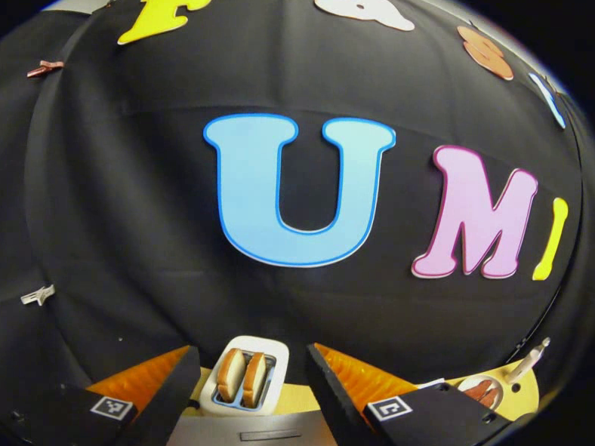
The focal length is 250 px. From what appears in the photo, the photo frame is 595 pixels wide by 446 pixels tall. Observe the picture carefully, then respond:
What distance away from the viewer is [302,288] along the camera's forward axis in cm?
46.1

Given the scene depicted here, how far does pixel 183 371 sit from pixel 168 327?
19.26 inches

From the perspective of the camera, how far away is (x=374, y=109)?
383mm

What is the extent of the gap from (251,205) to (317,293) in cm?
23.3

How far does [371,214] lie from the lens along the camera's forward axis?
1.409 ft

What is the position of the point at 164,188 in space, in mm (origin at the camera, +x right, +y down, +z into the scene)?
(-256, -83, 416)

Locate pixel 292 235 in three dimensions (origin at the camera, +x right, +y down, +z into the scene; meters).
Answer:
(-0.009, 0.026, 0.437)

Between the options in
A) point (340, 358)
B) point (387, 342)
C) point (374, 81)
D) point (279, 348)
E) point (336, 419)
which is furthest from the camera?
point (387, 342)

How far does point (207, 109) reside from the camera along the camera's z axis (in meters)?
0.382

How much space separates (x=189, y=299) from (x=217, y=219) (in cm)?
21.3

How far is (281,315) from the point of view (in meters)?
0.473

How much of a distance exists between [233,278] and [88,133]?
1.642ft

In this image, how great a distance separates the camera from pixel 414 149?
1.307 feet

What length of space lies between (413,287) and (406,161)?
284 mm

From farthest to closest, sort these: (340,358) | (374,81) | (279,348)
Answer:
1. (279,348)
2. (374,81)
3. (340,358)

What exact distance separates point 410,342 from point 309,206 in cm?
44.5

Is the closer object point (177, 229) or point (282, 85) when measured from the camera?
point (282, 85)

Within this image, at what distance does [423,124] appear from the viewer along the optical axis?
38.4 centimetres

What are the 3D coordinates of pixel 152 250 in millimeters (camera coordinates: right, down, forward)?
(-296, 60, 430)

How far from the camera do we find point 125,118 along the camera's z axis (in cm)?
36.7

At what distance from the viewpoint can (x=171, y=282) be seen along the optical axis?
0.448 m

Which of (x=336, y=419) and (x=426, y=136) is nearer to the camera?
(x=336, y=419)

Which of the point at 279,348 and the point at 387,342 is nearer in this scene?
the point at 279,348
